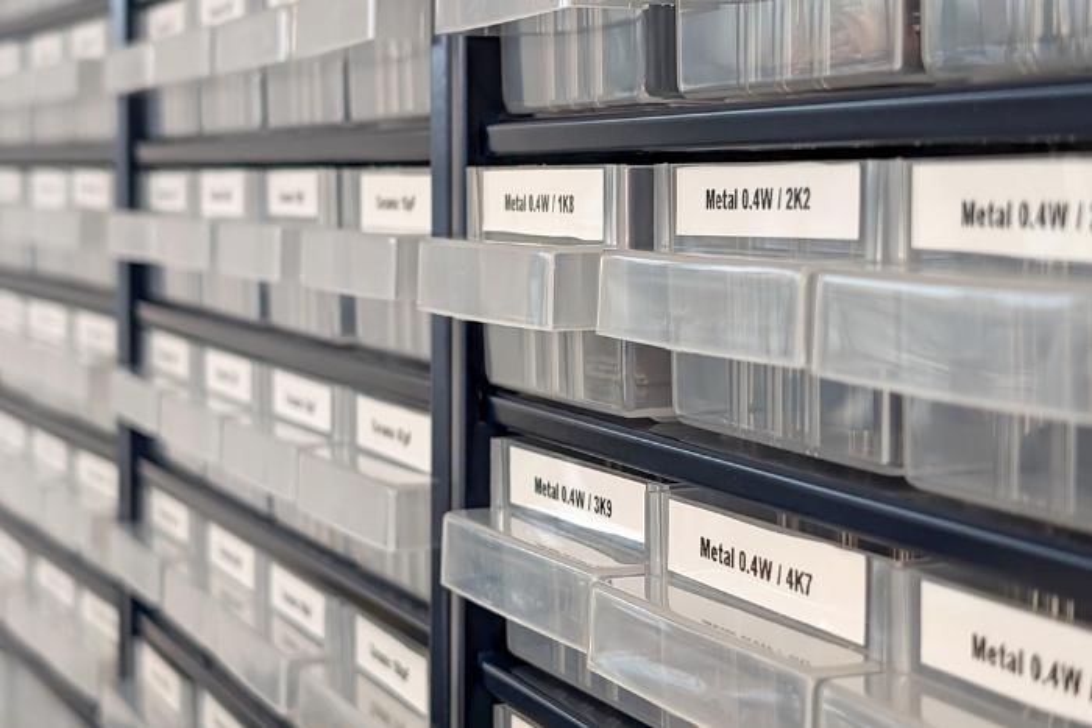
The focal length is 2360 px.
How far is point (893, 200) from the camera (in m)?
0.437
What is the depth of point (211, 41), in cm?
69.9
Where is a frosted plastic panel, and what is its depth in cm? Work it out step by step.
Pixel: (707, 306)
Opposite edges: (601, 292), (807, 318)
Apparent span = sqrt((807 - 601)**2 + (318 - 292)**2) = 208 px
Real span ~ 4.0 cm
Distance from the camera = focal length * real span / apparent span = 2360 * 4.0 / 208 = 45.4 cm
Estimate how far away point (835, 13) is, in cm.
44.3
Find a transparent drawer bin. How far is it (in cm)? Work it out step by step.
Pixel: (748, 353)
Opposite edges: (604, 256), (900, 462)
Apparent span = sqrt((900 - 604)**2 + (462 - 256)**2) = 361 px
Real span ~ 7.1 cm
Distance from the camera = focal length * real span / apparent span = 2360 * 7.1 / 361 = 46.4 cm
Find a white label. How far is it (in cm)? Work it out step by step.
Pixel: (771, 569)
Opposite edges: (670, 529), (866, 607)
Apparent span = sqrt((866 - 670)**2 + (607 - 529)**2) = 211 px
Real span ~ 4.3 cm
Distance from the camera = focal length * real span / apparent span = 2360 * 4.3 / 211 = 48.1 cm
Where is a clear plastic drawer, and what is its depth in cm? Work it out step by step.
Pixel: (787, 208)
Opposite edges: (659, 208), (905, 211)
Apparent span = sqrt((905 - 659)**2 + (211 - 208)**2) = 246 px
Real span ~ 4.8 cm
Distance from the camera = focal length * real span / apparent span = 2360 * 4.8 / 246 = 46.0 cm
